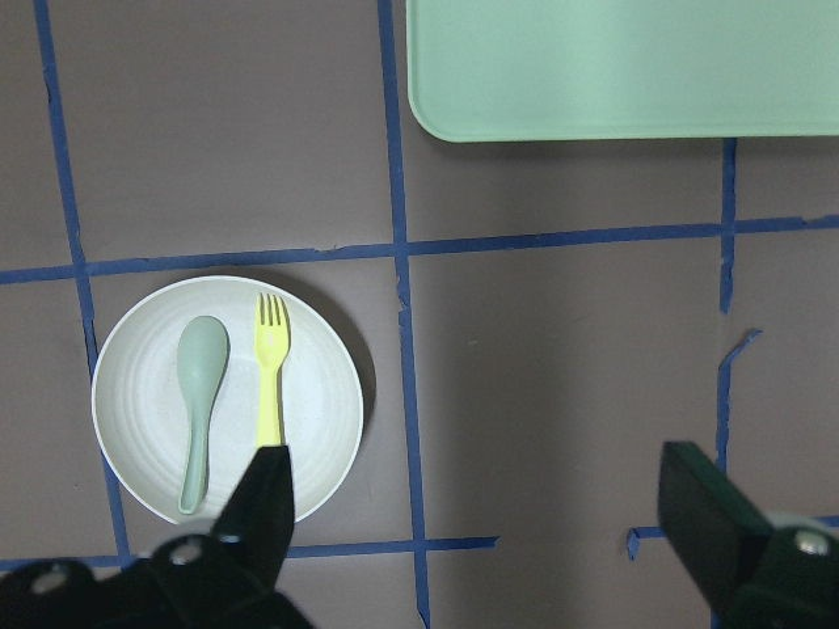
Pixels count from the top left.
Horizontally, the plate near column 140, row 425 is offset from the gripper to the left.
The gripper's remaining advance to be level with the fork near column 272, row 340 is 29 cm.
The approach depth from the fingertips to the plate near column 140, row 425 is about 29 cm.
Seen from the wrist camera, the fork near column 272, row 340 is offset from the fingertips by 14 cm left.
